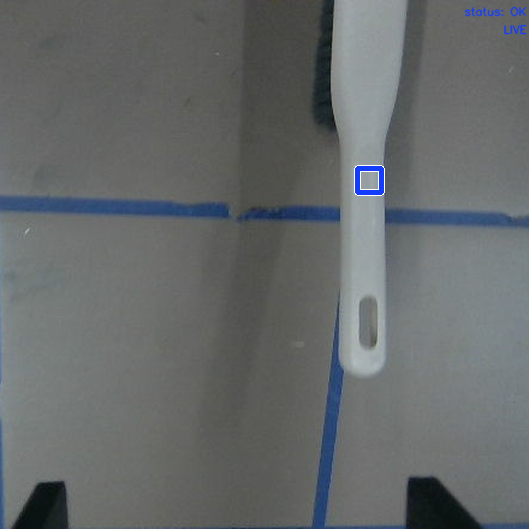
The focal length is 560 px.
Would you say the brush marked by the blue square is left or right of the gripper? Right.
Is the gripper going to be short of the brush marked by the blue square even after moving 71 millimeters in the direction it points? Yes.
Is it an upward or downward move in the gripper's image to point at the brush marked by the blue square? Up.
